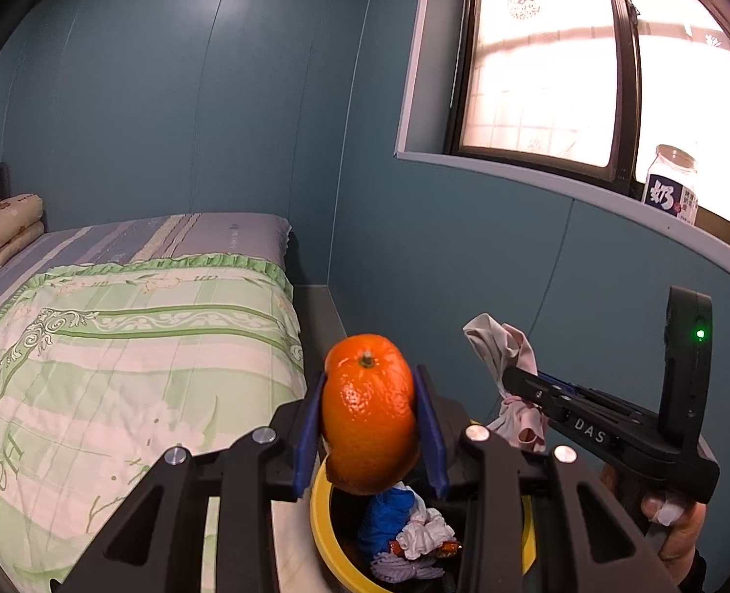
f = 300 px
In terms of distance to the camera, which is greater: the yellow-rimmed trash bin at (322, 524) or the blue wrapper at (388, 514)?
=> The blue wrapper
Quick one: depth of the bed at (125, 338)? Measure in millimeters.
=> Approx. 444 millimetres
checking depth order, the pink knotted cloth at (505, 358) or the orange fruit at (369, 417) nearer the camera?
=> The orange fruit
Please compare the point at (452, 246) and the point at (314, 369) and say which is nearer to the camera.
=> The point at (452, 246)
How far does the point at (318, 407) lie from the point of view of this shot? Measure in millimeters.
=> Approx. 94 millimetres
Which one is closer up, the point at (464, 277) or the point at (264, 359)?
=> The point at (264, 359)
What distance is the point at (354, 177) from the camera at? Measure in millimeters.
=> Approx. 1332 millimetres
